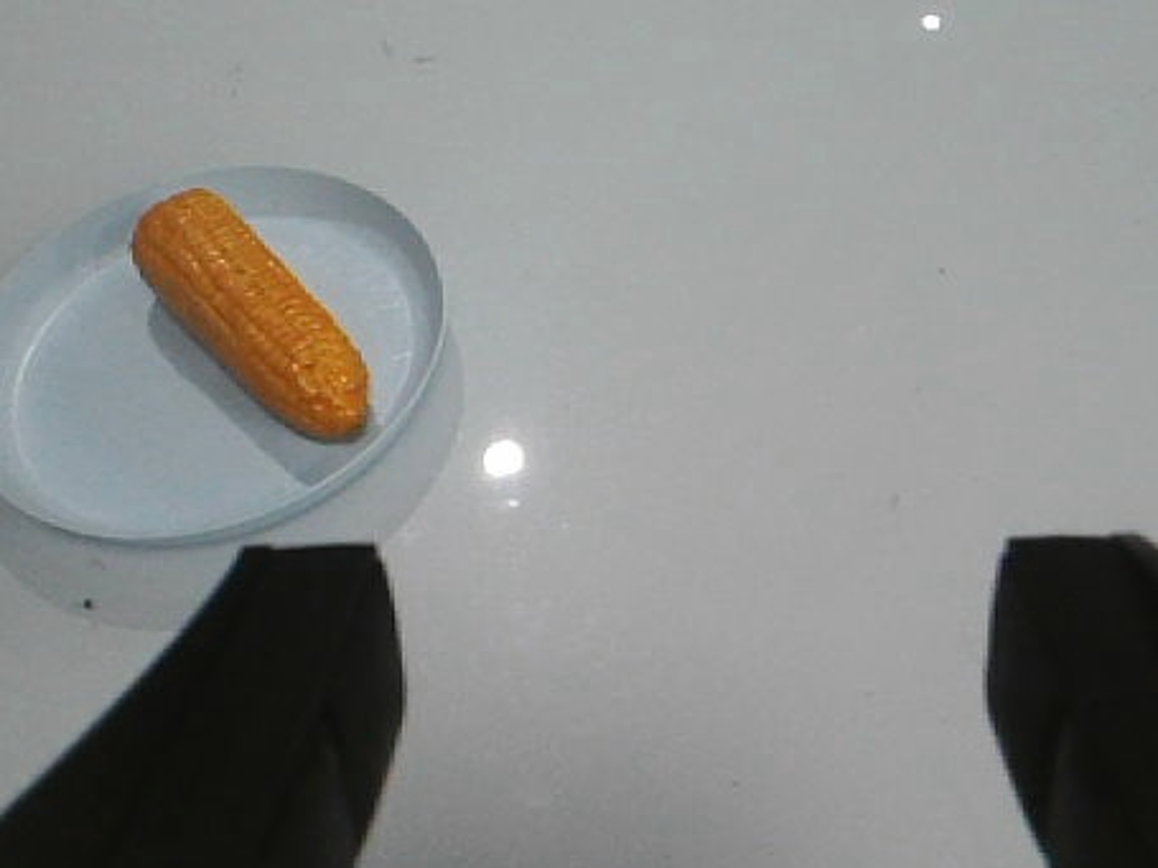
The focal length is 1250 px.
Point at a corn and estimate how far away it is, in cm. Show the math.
Pixel: (222, 281)
Edges: (216, 354), (296, 280)
Size in pixels = √((296 - 216)² + (354 - 280)²) = 109 px
Actual size ≈ 4.1 cm
Distance = focal length × actual size / size in pixels = 1250 × 4.1 / 109 = 47.0 cm
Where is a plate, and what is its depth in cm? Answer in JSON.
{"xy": [103, 421], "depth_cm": 48.9}
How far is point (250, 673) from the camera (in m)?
0.092
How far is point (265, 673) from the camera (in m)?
0.092
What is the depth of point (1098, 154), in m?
0.581
